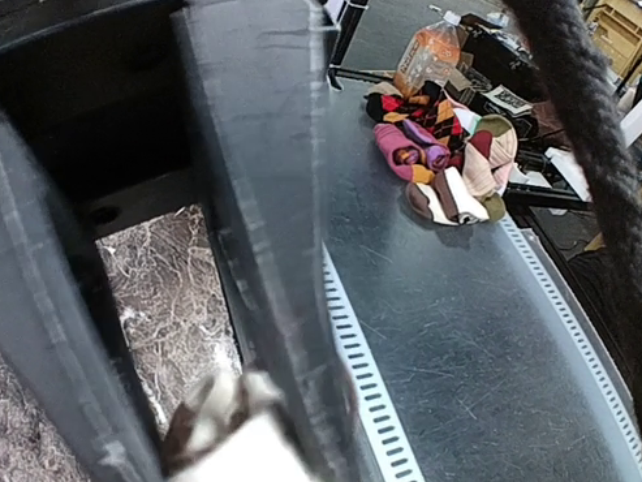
So which is further, pixel (98, 343) or pixel (469, 185)?
Pixel (469, 185), I'd say.
Pixel (446, 95) from pixel (434, 55), distance?
Somewhere around 5 in.
Which one's nearer, pixel (434, 55) or pixel (400, 450)?
It looks like pixel (400, 450) is nearer.
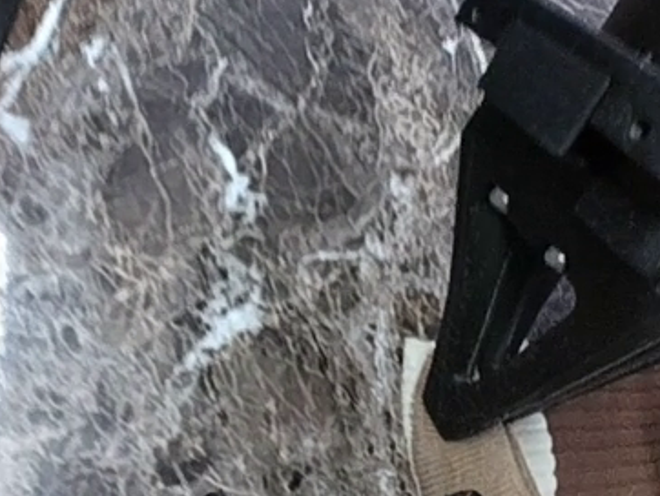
So which is further, pixel (62, 279) or pixel (186, 130)?
Pixel (186, 130), I'd say.
Pixel (62, 279) from pixel (577, 258), distance?
Somewhere around 5 in.
Which one's nearer, pixel (577, 258) or pixel (429, 387)?
It looks like pixel (577, 258) is nearer.
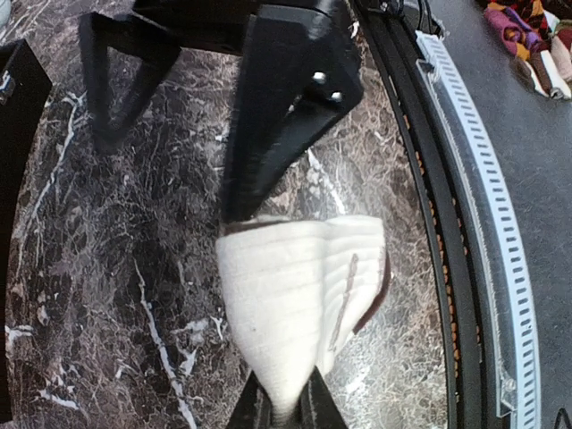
So which is further, pixel (387, 82) or pixel (322, 152)?
Pixel (387, 82), I'd say.
Pixel (90, 158) from pixel (387, 82), distance?
Somewhere around 12 in.
Which one's nearer, pixel (534, 285) or pixel (170, 333)?
It looks like pixel (170, 333) is nearer.
